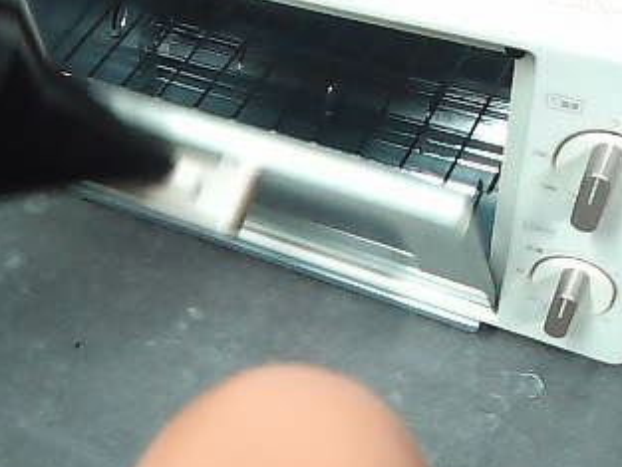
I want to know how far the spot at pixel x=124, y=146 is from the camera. 14.2 inches
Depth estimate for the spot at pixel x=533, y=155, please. 14.2 inches
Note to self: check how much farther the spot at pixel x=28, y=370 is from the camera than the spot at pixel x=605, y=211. 5.0 inches
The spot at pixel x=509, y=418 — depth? 17.8 inches
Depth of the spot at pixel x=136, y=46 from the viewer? 22.8 inches
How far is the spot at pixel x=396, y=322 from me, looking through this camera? 19.4 inches
